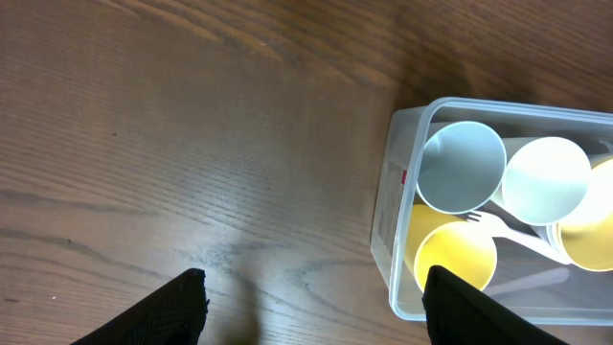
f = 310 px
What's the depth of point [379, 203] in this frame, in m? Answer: 0.341 meters.
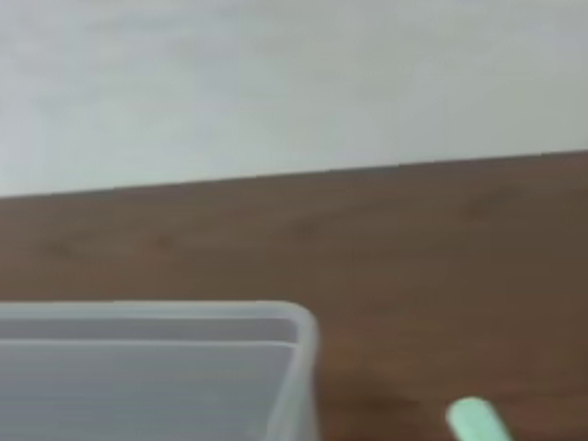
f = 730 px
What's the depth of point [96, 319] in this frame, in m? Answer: 0.294 meters.
